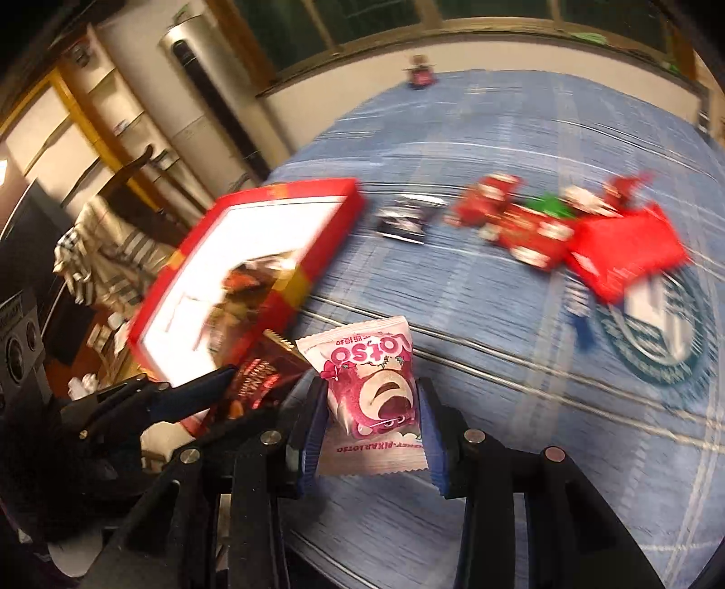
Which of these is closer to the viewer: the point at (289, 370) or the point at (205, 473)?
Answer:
the point at (205, 473)
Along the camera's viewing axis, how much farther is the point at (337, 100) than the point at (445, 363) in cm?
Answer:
121.2 cm
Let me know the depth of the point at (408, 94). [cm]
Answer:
44.1 cm
